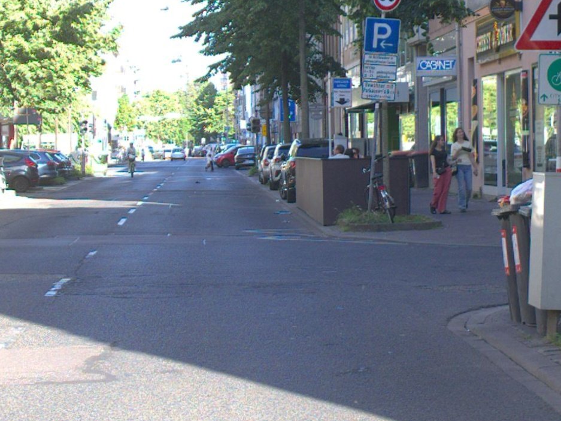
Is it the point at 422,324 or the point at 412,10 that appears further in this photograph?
the point at 412,10

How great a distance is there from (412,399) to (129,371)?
2.32 metres

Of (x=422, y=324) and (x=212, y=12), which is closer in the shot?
(x=422, y=324)

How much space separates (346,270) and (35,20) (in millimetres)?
39318

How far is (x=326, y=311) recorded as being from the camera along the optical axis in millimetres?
18821

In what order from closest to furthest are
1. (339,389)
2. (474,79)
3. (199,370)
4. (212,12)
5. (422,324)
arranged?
(339,389)
(199,370)
(422,324)
(474,79)
(212,12)

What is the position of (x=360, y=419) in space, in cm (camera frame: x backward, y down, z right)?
(-1157, 117, 45)

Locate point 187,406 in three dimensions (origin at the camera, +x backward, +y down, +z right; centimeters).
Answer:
(-1208, 114, -55)

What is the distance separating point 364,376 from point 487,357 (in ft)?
4.94

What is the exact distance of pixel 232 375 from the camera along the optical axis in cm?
1369

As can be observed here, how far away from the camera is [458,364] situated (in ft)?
48.0

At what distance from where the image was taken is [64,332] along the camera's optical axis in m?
16.4

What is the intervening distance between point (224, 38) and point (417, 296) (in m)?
57.8

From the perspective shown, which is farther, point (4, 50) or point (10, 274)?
point (4, 50)

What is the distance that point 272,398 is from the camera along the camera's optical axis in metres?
12.4

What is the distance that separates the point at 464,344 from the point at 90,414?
5.17 meters

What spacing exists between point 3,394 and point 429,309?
23.7ft

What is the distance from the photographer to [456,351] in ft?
50.9

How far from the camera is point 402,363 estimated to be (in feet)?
48.3

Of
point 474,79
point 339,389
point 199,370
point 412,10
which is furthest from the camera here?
point 474,79

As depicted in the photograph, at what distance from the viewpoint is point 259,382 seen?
13.4 m

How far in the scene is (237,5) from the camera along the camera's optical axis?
214 feet

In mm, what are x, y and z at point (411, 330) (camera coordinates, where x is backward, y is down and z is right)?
(-17066, 993, 1084)
